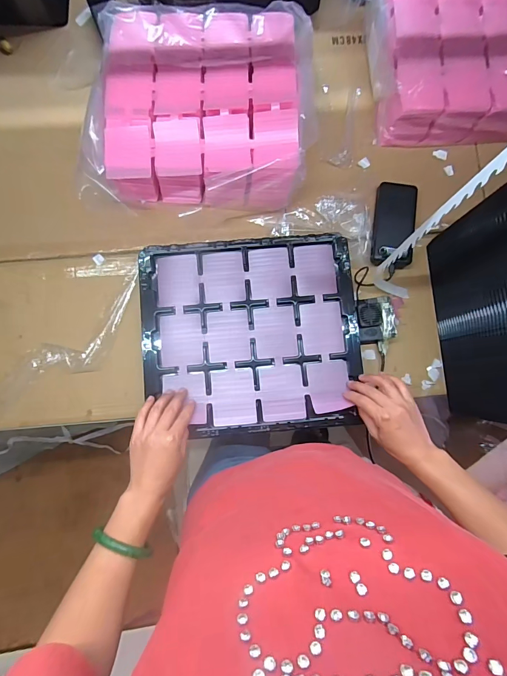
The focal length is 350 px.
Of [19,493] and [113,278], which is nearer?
[113,278]

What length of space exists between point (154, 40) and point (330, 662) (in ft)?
2.682

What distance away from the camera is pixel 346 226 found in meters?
0.681

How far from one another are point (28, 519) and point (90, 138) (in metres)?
1.267

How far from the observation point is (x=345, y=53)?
2.341 feet

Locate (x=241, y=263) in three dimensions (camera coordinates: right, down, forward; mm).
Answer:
(-21, -133, 626)

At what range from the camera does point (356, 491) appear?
1.140 ft

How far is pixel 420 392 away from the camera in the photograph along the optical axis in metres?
0.649

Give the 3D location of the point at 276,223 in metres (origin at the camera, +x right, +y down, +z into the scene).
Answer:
(0.044, -0.217, 0.667)

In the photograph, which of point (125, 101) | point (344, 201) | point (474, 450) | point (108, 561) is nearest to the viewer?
point (108, 561)

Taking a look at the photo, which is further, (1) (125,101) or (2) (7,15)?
(2) (7,15)

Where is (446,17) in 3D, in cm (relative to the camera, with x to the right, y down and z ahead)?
(34.2, -56.7, 62.6)

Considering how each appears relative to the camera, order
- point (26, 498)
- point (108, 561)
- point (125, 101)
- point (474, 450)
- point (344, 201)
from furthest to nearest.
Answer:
point (26, 498)
point (474, 450)
point (344, 201)
point (125, 101)
point (108, 561)

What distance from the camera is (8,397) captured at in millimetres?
644

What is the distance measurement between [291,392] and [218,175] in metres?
0.375

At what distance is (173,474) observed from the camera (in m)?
0.504

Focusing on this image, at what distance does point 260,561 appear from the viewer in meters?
0.248

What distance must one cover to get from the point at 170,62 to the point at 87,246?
1.138ft

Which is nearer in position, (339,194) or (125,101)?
(125,101)

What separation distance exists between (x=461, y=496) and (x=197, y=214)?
613 millimetres

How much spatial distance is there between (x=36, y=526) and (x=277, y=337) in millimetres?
1200

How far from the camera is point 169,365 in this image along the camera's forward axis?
1.978ft

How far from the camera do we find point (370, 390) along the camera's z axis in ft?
1.829
